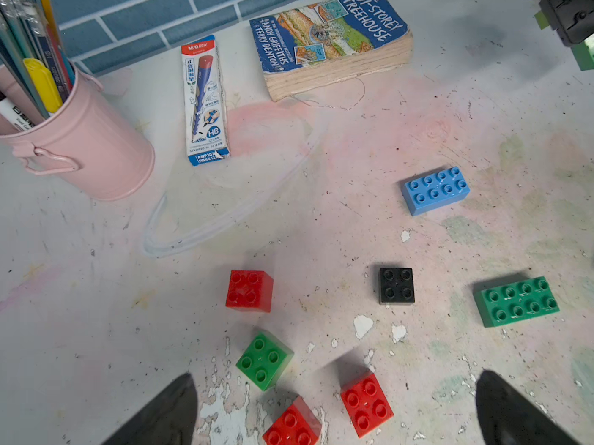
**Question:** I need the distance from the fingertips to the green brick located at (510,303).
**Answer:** 23.7 centimetres

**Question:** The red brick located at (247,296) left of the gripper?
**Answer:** yes

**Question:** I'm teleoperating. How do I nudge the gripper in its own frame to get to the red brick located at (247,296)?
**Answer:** 7.9 centimetres to the left / 9.0 centimetres down / 13.6 centimetres forward

